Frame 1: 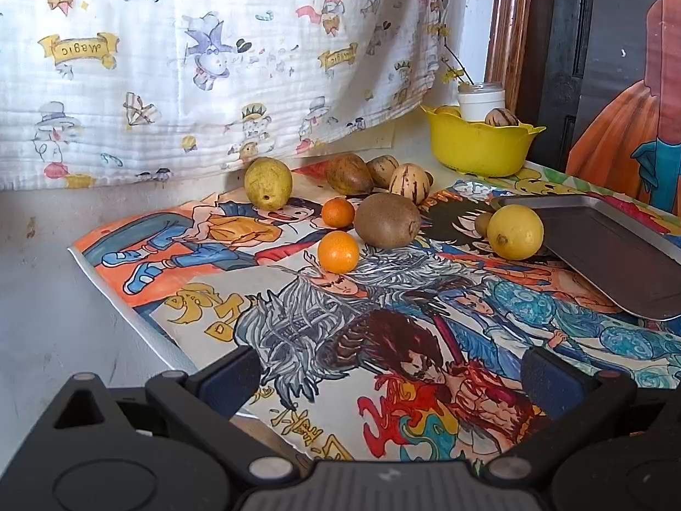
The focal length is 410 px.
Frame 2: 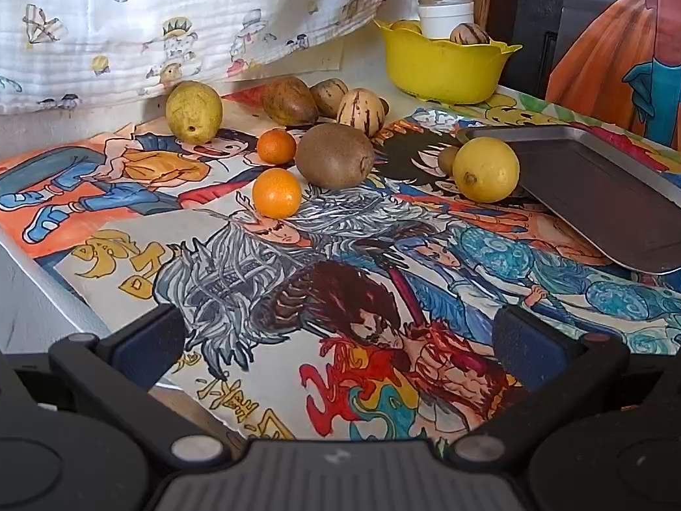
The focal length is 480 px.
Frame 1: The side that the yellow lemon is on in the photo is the right.
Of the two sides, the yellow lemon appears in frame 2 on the right.
